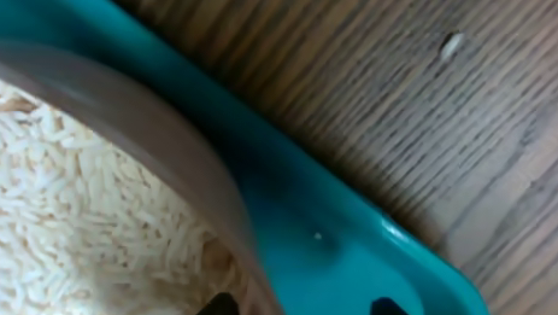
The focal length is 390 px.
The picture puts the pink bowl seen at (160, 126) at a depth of eight centimetres.
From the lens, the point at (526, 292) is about twelve centimetres away.
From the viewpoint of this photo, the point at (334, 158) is ten centimetres away.
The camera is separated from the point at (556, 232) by eleven centimetres.
